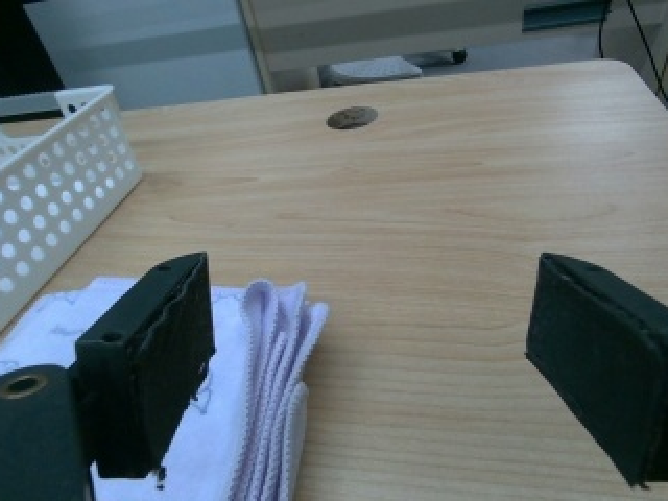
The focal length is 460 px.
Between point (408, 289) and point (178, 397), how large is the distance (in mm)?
181

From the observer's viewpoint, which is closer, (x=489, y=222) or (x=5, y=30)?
(x=489, y=222)

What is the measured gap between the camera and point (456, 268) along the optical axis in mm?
252

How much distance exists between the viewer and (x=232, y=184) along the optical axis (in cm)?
37.3

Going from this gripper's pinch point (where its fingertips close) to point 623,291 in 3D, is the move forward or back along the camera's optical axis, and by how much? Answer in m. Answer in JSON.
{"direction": "back", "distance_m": 0.035}

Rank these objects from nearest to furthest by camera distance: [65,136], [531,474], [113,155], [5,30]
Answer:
[531,474]
[65,136]
[113,155]
[5,30]

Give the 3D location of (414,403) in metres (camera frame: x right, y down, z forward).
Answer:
(0.034, 0.066, 0.194)

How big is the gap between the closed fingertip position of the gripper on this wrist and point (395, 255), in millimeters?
159

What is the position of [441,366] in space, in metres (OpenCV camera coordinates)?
(0.049, 0.052, 0.206)

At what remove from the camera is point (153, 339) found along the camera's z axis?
0.228 ft

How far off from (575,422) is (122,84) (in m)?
1.71

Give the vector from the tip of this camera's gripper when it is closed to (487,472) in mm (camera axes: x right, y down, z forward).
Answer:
(49, 76, 55)

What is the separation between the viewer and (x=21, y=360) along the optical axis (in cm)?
22.1

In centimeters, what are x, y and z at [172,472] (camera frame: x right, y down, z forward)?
(-5.9, 8.1, 16.3)

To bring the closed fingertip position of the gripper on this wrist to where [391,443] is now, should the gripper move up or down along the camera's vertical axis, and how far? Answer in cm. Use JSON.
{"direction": "down", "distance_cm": 7.1}

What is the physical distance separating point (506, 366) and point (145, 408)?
171 millimetres

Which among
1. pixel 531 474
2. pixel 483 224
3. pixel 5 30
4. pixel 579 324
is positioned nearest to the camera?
pixel 579 324

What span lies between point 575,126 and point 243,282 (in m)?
0.28

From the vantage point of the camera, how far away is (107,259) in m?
0.32

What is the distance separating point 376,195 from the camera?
32.2 centimetres

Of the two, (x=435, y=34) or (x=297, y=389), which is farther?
(x=435, y=34)

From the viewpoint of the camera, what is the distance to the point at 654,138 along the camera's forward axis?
31.4 centimetres

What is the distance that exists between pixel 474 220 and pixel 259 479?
19.4 cm

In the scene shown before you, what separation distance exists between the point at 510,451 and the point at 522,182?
187 mm

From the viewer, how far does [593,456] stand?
166mm

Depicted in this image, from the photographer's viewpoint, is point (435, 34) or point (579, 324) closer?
point (579, 324)

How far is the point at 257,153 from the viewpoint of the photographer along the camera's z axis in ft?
1.34
